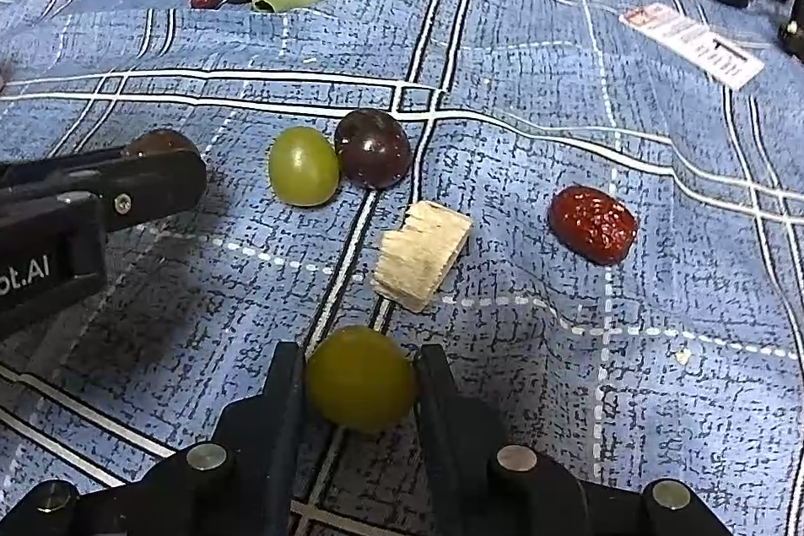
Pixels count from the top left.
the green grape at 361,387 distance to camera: 4 in.
